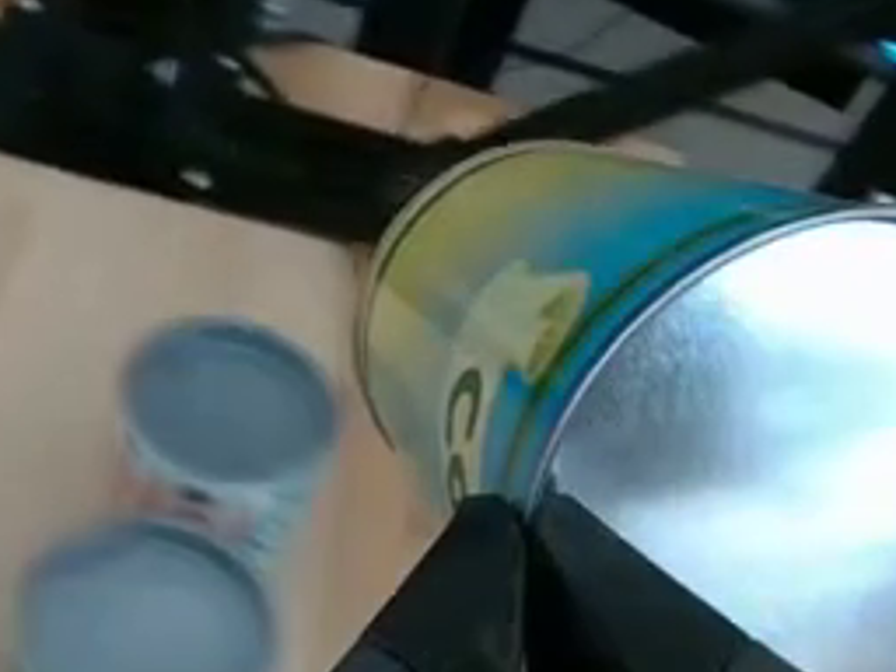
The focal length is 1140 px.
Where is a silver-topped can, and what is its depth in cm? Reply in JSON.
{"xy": [229, 397], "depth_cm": 34.3}
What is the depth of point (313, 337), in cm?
44.6
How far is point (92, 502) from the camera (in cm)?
36.1
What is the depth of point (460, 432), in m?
0.129
